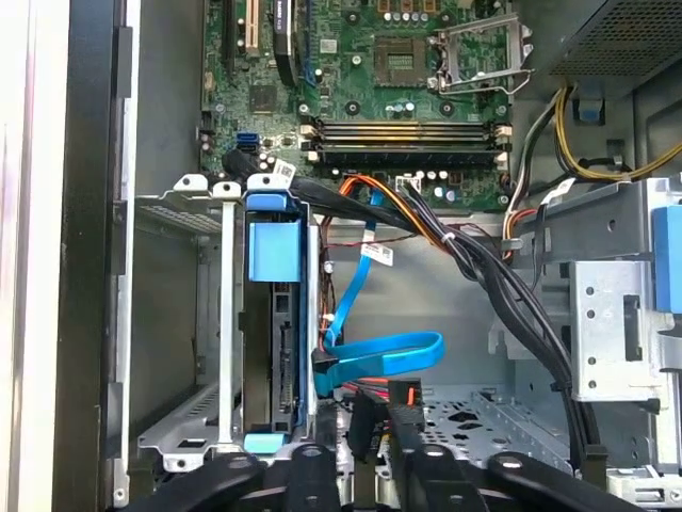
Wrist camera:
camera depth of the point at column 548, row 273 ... 28.5 centimetres.
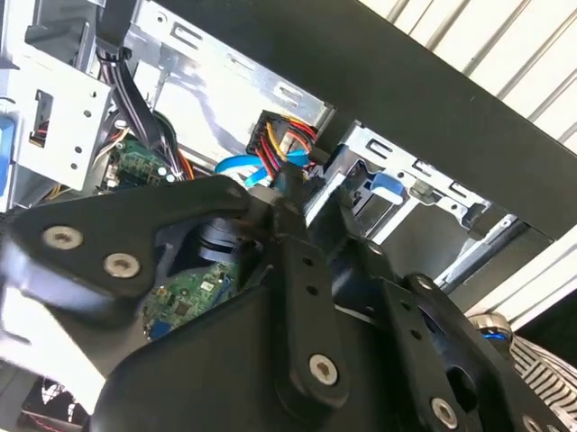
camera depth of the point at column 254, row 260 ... 11.2 centimetres.
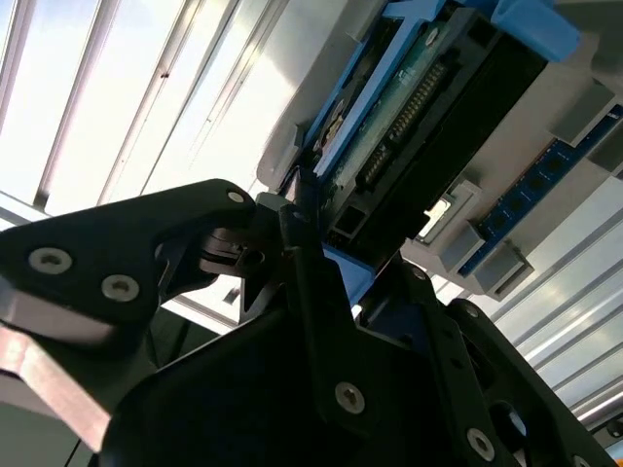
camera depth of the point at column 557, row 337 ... 34.4 centimetres.
